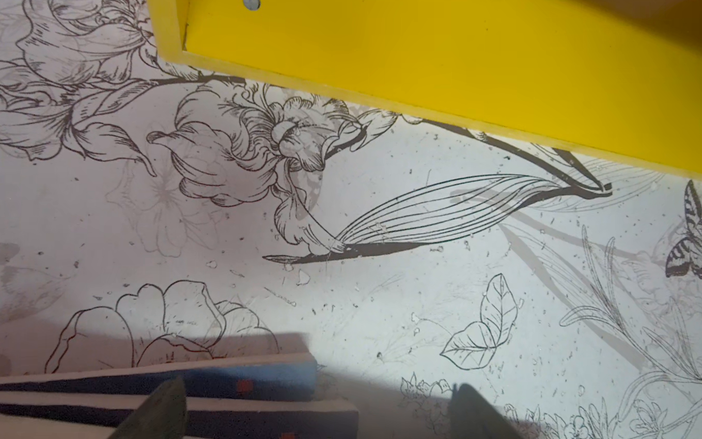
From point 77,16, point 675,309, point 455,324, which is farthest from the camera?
point 675,309

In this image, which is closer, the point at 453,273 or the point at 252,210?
the point at 252,210

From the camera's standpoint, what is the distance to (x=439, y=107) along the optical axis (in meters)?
0.224

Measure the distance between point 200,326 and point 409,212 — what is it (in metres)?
0.133

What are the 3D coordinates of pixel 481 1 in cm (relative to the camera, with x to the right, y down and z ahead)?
(9.0, -14.2, 24.7)

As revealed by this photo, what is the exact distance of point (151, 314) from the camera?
0.158 m

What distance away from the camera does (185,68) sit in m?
0.176

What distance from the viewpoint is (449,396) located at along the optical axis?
0.215 meters

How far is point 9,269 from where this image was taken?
138mm

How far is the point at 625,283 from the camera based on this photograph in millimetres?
286

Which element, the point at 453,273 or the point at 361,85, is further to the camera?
the point at 453,273

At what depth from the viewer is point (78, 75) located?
6.12 inches

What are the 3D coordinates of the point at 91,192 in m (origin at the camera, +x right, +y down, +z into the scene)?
(-0.123, -0.012, 0.153)

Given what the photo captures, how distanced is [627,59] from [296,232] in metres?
0.305

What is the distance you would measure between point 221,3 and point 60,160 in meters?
0.109

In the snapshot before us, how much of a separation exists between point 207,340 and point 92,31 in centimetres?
15.6

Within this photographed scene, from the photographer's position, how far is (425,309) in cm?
21.6

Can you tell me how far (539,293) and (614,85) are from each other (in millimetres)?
170

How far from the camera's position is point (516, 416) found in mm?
232

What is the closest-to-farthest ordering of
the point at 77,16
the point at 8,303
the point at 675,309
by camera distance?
the point at 8,303 < the point at 77,16 < the point at 675,309

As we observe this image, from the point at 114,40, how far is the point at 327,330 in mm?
179

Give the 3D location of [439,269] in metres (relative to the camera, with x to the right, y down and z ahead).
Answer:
(0.053, 0.028, 0.223)
